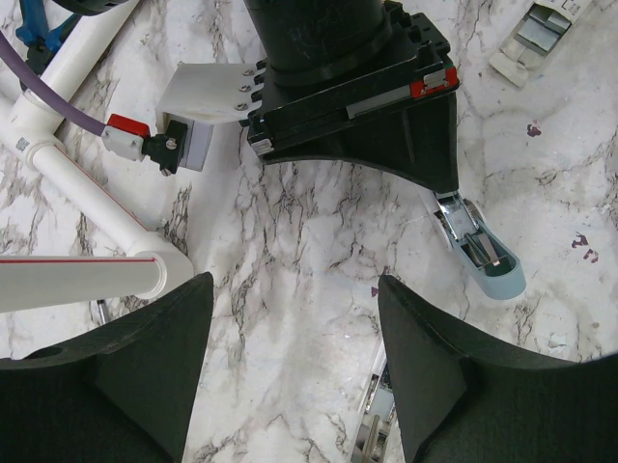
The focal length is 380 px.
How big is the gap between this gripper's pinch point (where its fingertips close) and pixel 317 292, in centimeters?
13.5

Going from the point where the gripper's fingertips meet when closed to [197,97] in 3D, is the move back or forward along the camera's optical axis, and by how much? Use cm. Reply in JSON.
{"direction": "forward", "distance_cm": 4.5}

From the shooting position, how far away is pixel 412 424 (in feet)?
0.33

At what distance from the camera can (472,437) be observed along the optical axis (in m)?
0.07

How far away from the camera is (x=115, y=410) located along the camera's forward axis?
7.5 centimetres

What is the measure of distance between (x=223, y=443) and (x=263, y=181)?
207 millimetres

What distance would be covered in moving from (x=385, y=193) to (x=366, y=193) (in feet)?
0.05

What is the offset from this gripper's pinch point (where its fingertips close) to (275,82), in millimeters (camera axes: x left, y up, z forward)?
(11, 92, 31)

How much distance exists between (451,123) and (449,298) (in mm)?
126

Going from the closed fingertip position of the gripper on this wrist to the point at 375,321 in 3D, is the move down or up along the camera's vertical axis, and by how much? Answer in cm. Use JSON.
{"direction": "down", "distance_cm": 4.3}

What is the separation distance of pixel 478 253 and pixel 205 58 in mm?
260

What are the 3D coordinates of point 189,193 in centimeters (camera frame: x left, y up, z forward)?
(10.0, 3.5, 31.0)

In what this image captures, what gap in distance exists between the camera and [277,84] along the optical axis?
17.8 centimetres

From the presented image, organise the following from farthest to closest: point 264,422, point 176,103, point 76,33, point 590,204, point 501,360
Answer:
point 76,33 → point 264,422 → point 590,204 → point 176,103 → point 501,360

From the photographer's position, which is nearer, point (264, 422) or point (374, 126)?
point (374, 126)

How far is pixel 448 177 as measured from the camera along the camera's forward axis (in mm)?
222

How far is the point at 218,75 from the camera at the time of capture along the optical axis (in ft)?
0.68

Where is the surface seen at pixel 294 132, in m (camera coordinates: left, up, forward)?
(0.009, 0.050, 0.182)

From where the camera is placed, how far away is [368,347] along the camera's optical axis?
0.892ft

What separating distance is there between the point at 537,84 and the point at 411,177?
0.397 ft

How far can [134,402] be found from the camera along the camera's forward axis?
0.08m

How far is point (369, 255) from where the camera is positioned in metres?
0.28

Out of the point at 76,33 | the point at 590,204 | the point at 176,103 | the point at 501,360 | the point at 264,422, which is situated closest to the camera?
the point at 501,360

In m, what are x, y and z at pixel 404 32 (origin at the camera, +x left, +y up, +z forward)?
(-0.041, 0.092, 0.169)

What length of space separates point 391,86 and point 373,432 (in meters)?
0.21

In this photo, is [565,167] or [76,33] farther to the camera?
[76,33]

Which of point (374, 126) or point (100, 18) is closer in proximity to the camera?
point (374, 126)
